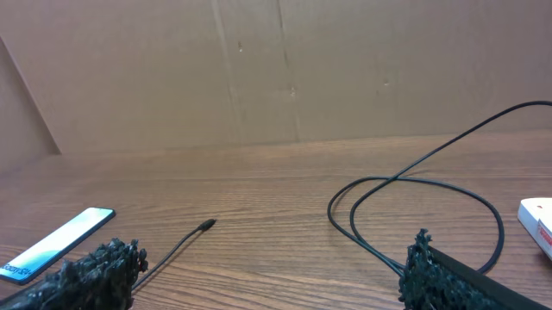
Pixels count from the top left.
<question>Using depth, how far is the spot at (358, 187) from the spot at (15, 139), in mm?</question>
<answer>Roughly 1040mm</answer>
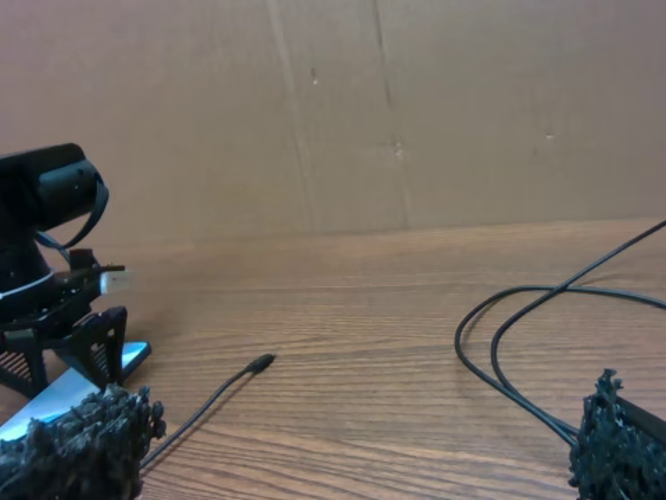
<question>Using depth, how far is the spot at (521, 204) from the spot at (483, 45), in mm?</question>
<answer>Roughly 206mm</answer>
